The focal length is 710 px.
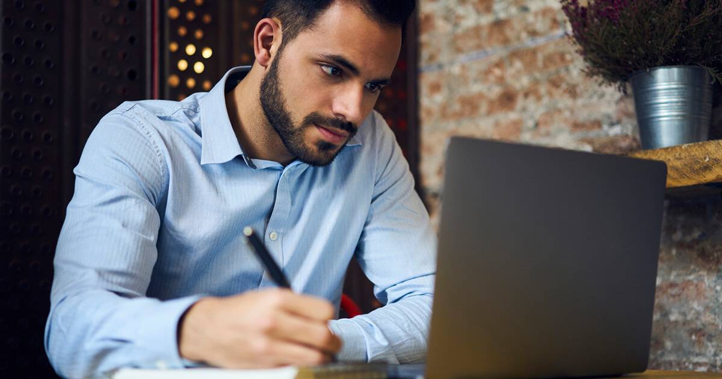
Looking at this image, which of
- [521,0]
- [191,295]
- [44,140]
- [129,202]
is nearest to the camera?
[129,202]

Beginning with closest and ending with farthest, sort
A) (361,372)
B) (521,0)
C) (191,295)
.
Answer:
1. (361,372)
2. (191,295)
3. (521,0)

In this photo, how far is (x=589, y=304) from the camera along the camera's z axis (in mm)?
860

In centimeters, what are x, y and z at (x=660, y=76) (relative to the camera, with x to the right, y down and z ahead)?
(60, -23, 143)

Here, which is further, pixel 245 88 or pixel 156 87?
pixel 156 87

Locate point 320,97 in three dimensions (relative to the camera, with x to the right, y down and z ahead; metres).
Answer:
(-0.07, -0.16, 1.26)

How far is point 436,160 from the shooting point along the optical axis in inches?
88.0

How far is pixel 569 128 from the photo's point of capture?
6.23ft

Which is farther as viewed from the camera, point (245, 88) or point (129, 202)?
point (245, 88)

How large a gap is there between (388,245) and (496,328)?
611 millimetres

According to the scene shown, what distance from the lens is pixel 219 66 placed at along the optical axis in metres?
1.91

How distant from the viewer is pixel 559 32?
1921mm

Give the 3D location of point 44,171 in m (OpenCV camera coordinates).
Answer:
(-0.71, -0.04, 1.60)

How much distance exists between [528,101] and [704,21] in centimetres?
64

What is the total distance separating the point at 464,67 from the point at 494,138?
26 cm

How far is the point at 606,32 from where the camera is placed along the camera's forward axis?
1.47 metres

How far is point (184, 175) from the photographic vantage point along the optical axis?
1.21 m

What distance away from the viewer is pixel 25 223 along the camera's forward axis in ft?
5.12

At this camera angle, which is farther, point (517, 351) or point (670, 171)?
point (670, 171)

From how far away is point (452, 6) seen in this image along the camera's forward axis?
2219 mm

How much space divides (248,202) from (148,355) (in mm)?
509

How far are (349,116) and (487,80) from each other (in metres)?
0.95

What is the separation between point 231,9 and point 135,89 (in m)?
0.37
